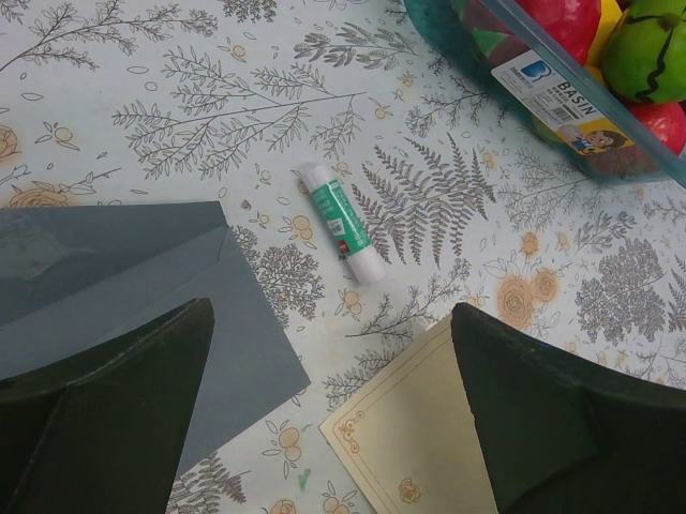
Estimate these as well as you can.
My fingers vs the envelope at pixel (118,277): how far apart, left to right? [meters] Leave out the unit. Positive means right. -0.114
With 0.087 meters more along my pointing direction, would I still be short of the envelope at pixel (118,277)? Write 1 for yes and 0 for no. 0
